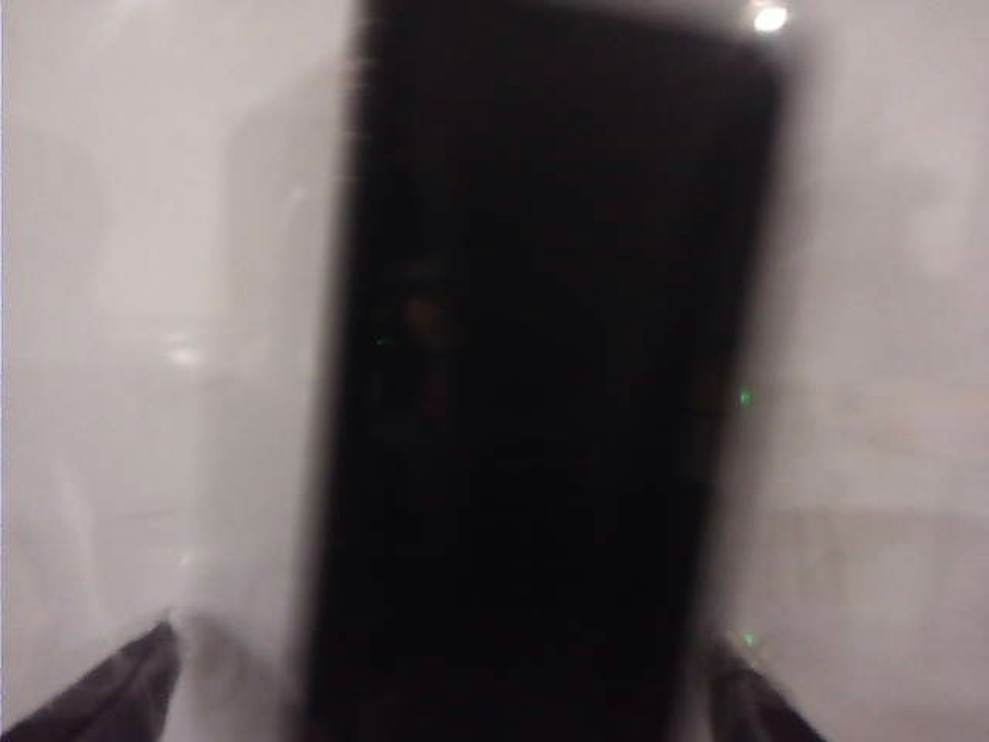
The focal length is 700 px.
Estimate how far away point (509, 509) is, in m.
0.103
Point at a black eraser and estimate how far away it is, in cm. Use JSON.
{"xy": [541, 387], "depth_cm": 10.1}
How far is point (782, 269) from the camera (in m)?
0.101
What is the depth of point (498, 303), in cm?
9.8
